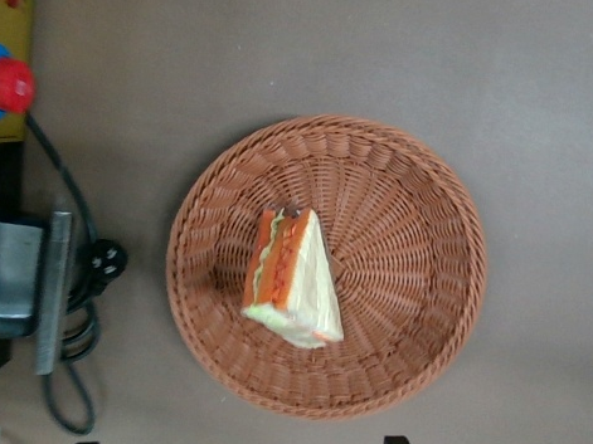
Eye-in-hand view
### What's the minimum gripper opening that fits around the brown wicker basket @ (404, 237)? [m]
about 0.287m

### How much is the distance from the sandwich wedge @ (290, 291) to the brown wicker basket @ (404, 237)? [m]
about 0.159m

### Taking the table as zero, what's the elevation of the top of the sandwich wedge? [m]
about 0.134m

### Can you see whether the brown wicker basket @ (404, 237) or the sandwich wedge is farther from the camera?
the brown wicker basket

